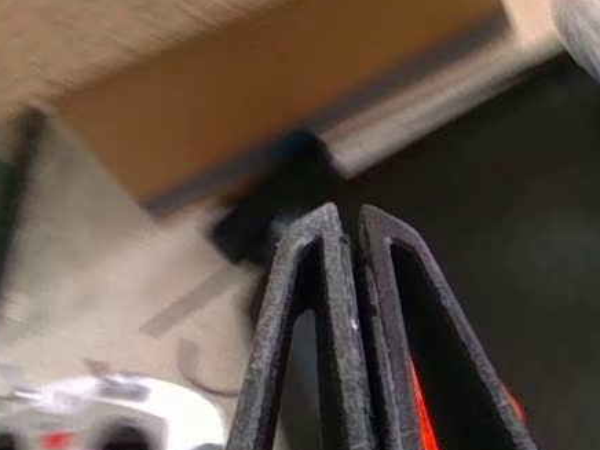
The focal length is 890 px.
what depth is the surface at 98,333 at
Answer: 0.623 meters.
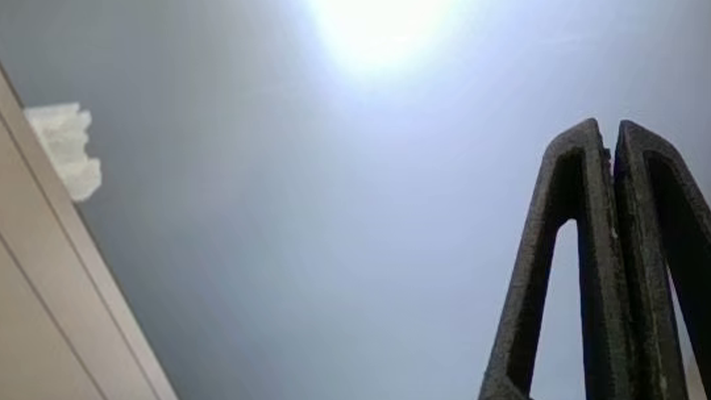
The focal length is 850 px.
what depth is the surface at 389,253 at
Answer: 0.827 meters.
